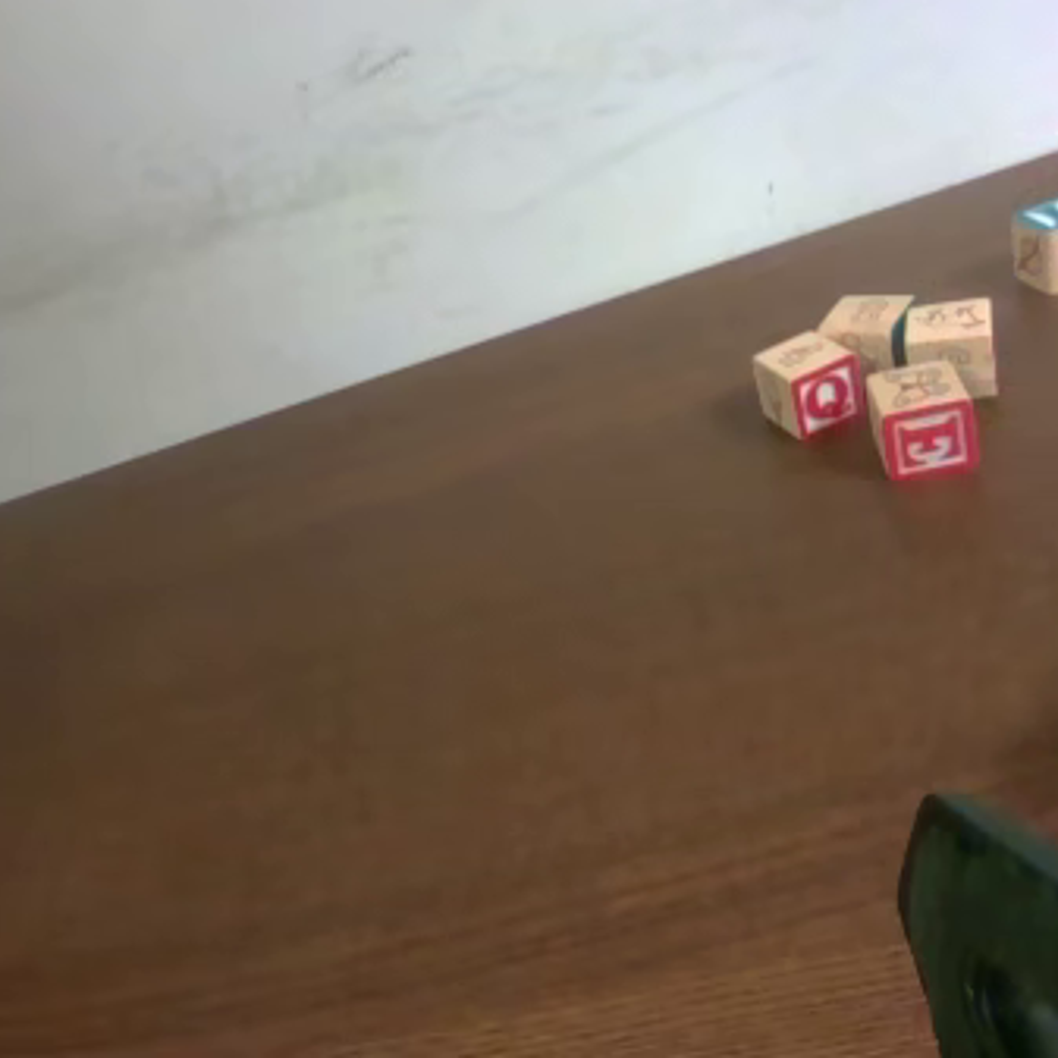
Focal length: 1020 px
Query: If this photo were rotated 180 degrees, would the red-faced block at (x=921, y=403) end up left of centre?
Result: Yes
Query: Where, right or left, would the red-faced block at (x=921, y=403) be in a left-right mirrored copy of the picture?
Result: Left
